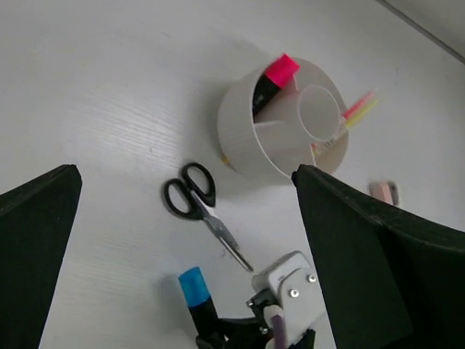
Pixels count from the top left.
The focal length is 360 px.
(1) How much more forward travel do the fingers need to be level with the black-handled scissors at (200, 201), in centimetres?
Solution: 12.4
